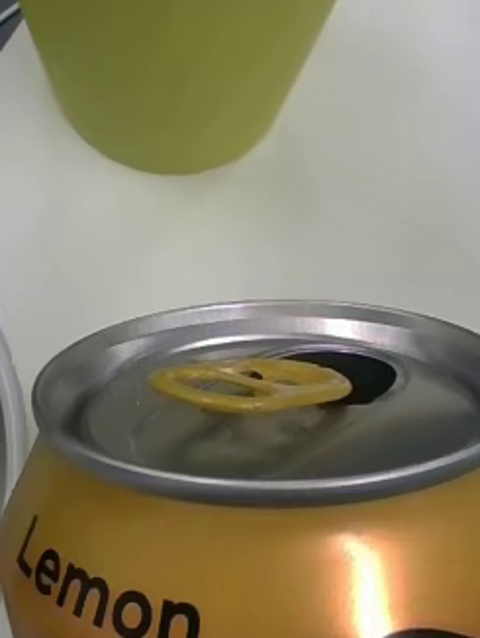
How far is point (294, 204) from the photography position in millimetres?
526

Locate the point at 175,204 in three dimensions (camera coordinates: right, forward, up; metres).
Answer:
(-0.041, 0.515, 0.073)

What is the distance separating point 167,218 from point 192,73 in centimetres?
14.2

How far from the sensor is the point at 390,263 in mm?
522

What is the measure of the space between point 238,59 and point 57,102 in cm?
19.0

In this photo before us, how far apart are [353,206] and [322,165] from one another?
0.036 metres

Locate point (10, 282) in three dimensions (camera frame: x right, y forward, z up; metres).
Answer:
(-0.139, 0.485, 0.021)

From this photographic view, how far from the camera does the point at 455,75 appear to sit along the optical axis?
1.888 feet

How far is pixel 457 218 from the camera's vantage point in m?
0.539

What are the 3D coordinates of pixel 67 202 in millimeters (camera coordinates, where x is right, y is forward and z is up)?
(-108, 505, 73)

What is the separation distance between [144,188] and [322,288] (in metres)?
0.132

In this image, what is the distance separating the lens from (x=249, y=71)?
1.297 ft

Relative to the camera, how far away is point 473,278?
527 millimetres

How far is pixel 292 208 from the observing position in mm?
525

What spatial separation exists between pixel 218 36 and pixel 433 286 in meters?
0.244

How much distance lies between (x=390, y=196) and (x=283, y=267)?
0.312 ft

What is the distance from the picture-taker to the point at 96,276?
492 mm

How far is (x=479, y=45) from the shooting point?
0.586 m
